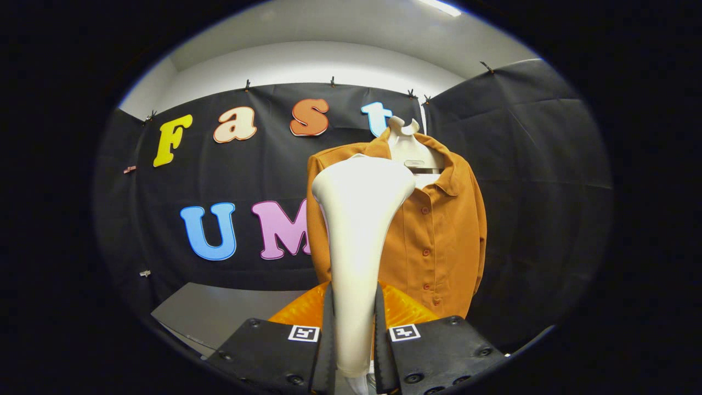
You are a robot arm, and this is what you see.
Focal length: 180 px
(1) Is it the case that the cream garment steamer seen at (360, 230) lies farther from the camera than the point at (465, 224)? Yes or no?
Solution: no
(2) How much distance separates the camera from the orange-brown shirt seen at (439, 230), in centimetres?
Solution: 36.8 cm
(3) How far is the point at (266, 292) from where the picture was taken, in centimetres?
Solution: 44.3 cm
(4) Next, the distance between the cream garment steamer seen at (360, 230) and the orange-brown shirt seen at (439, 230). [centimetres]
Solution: 31.2 cm
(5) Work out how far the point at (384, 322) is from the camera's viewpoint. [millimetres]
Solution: 76 mm
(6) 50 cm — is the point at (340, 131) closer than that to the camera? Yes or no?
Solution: no
